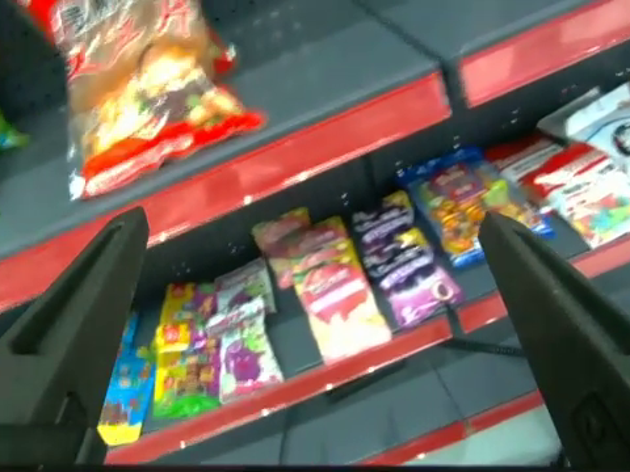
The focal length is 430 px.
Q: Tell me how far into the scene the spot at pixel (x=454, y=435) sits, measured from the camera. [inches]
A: The camera is 38.1 inches from the spot at pixel (x=454, y=435).
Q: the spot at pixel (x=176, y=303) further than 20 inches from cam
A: Yep.
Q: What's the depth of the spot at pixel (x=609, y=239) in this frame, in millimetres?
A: It's roughly 698 millimetres from the lens.
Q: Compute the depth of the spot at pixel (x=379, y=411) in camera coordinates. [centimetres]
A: I'd say 98.7 centimetres.
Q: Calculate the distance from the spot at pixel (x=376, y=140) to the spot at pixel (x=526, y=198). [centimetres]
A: roughly 48.6 centimetres
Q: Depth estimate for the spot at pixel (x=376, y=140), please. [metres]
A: Somewhere near 0.386 metres.
